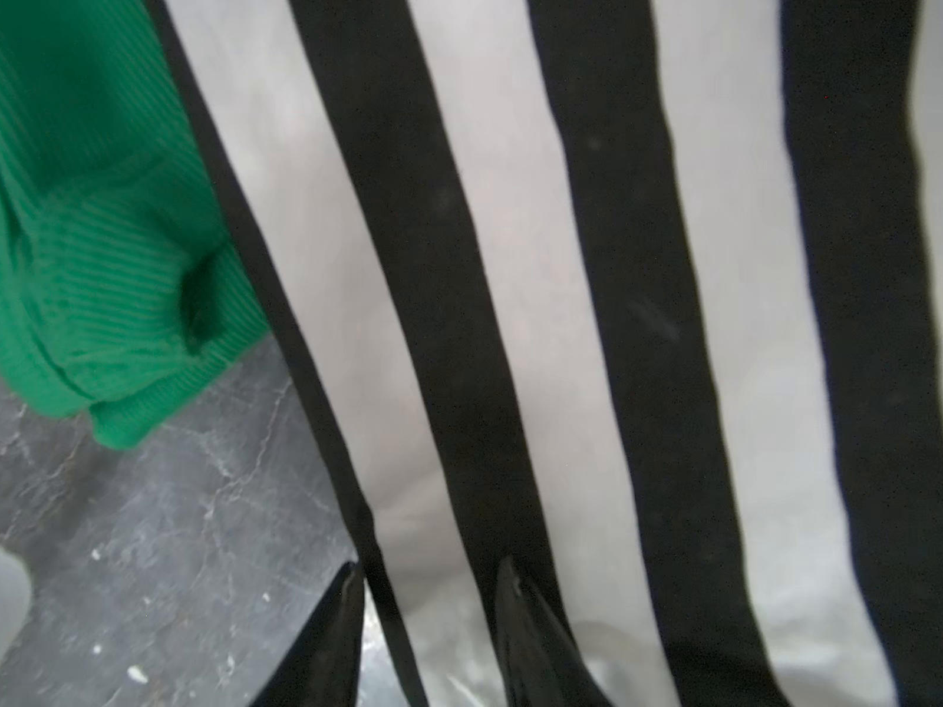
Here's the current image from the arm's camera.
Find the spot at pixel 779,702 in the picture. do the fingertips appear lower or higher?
Higher
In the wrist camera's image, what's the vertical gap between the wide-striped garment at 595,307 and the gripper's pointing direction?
0.059 meters up
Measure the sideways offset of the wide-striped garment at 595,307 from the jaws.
0.032 meters to the right
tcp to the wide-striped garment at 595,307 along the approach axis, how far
Approx. 0.016 meters
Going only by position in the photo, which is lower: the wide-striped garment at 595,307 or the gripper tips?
The gripper tips
